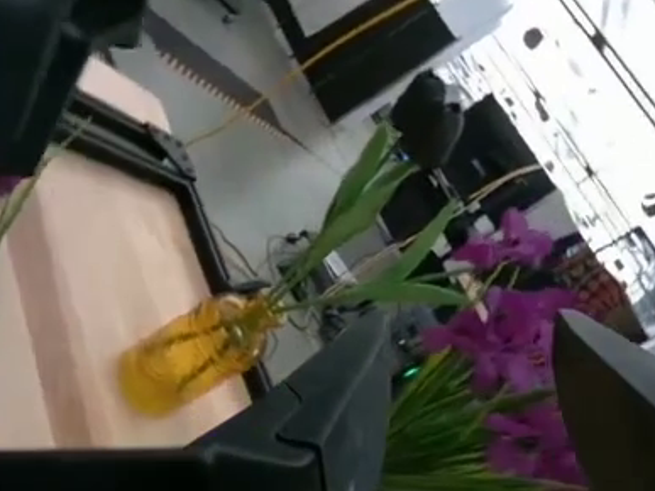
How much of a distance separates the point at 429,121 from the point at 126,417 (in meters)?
0.308

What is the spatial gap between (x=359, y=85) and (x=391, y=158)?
183.57 inches

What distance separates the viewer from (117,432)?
418mm

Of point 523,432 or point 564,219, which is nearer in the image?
point 523,432

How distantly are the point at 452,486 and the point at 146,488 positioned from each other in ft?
0.820

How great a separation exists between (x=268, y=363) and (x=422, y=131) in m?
0.361

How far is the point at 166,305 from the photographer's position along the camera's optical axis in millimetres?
547

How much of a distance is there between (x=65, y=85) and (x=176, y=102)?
3061 millimetres

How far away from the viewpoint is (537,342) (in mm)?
230

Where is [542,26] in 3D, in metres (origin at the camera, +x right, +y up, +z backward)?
(1.598, 1.640, -3.858)

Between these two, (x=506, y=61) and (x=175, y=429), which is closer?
(x=175, y=429)

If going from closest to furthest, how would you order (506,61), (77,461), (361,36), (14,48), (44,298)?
1. (77,461)
2. (14,48)
3. (44,298)
4. (506,61)
5. (361,36)

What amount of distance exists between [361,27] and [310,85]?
73.2 centimetres

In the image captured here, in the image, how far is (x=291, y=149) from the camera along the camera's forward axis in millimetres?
4392

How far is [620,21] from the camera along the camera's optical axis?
3593 millimetres

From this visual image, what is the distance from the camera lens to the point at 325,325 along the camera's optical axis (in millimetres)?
3035

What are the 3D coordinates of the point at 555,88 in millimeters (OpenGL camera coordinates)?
(1669, 1150, -3781)

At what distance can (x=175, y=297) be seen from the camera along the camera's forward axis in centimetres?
56.6

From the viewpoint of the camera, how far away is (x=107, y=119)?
1.985 ft

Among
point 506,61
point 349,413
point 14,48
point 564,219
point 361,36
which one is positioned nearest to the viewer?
point 349,413

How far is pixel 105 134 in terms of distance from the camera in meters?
0.593

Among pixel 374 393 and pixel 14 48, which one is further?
pixel 14 48

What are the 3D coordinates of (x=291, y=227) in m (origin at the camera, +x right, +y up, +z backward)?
(-0.204, 0.111, -3.502)
